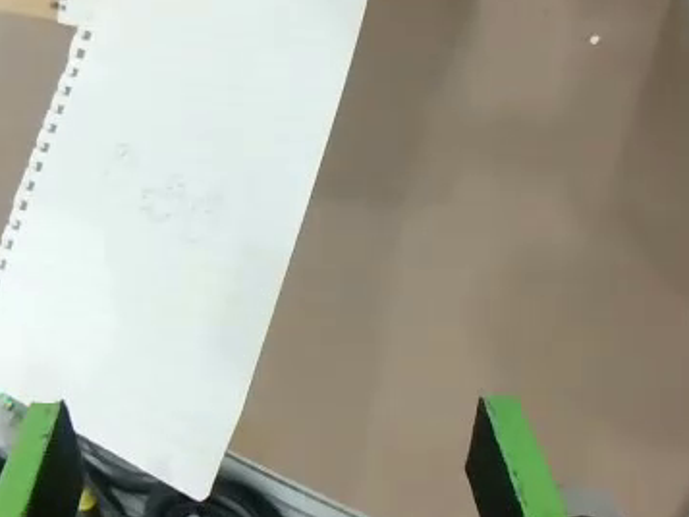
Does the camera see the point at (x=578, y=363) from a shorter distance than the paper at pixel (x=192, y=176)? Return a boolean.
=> false
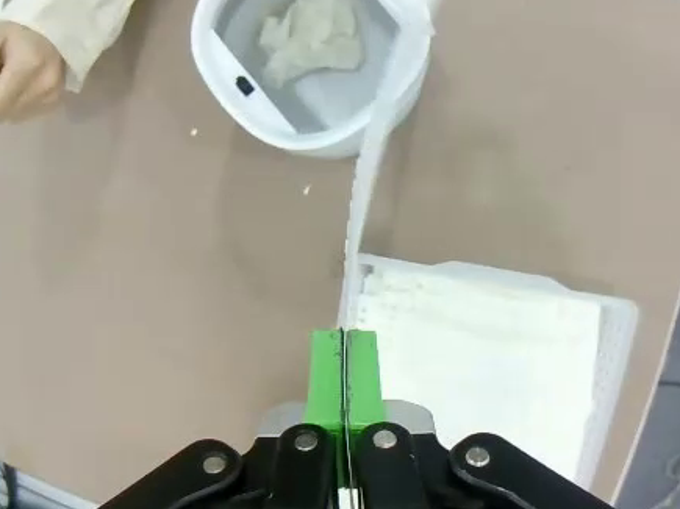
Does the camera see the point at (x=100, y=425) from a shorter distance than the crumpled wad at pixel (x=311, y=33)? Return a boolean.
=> false
